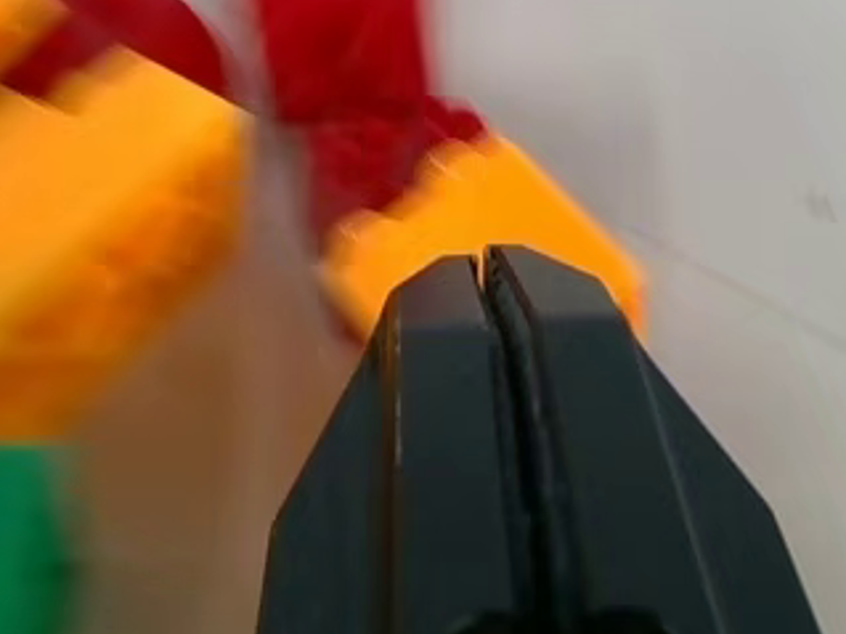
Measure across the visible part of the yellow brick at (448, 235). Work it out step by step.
Real span ≈ 3.5 cm
Endpoints: (332, 236), (610, 234)
Span in pixels = √((610 - 332)² + (236 - 234)²) = 278 px
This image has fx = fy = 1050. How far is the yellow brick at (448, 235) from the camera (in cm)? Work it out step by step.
Distance = focal length × real span / span in pixels = 1050 × 3.5 / 278 = 13.2 cm
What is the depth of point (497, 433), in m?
0.066
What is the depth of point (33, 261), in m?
0.120
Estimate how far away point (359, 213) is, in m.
0.139
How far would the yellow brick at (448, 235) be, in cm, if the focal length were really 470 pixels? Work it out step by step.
Distance = focal length × real span / span in pixels = 470 × 3.5 / 278 = 5.9 cm
